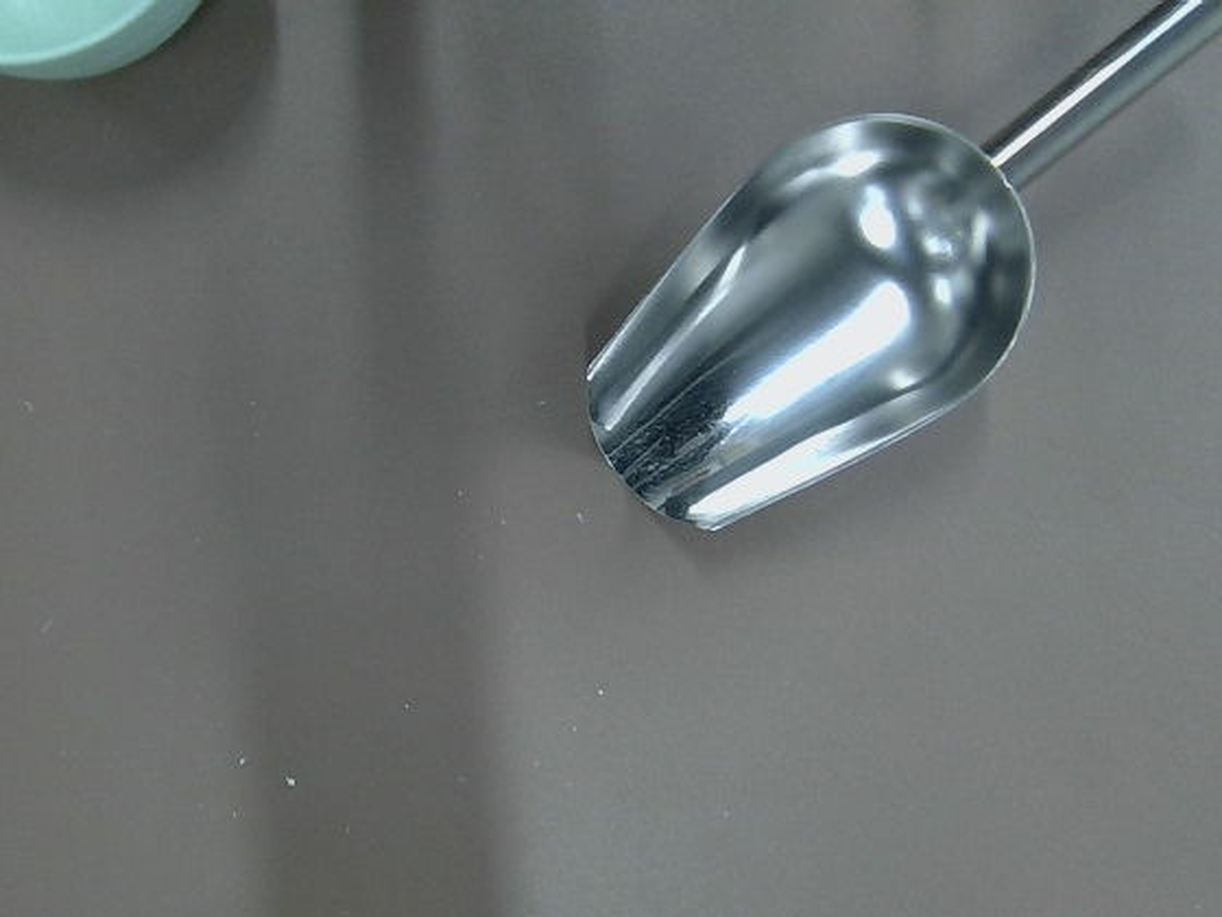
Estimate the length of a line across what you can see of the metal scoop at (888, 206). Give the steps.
Physical span ≈ 8.8 cm
Edges: (816, 134), (1015, 333)
Apparent span = √((1015 − 816)² + (333 − 134)²) = 281 px
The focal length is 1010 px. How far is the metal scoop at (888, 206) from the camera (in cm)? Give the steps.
Distance = focal length × physical span ÷ apparent span = 1010 × 8.8 ÷ 281 = 31.6 cm
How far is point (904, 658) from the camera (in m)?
0.351
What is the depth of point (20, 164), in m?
0.373
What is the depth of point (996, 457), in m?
0.347
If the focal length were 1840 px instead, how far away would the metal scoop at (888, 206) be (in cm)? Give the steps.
Distance = focal length × physical span ÷ apparent span = 1840 × 8.8 ÷ 281 = 57.6 cm
